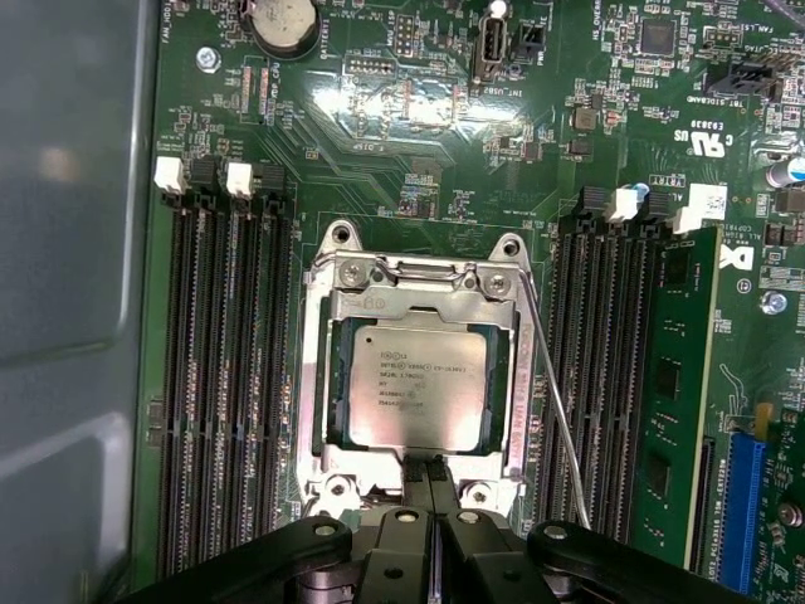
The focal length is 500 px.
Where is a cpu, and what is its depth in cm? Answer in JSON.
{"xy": [415, 379], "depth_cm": 16.0}
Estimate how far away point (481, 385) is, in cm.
16.2
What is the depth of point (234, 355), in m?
0.163
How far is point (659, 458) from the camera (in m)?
0.157
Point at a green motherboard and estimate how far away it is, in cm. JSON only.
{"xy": [415, 164], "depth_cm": 16.5}
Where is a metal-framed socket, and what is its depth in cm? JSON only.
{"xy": [330, 379], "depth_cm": 16.4}
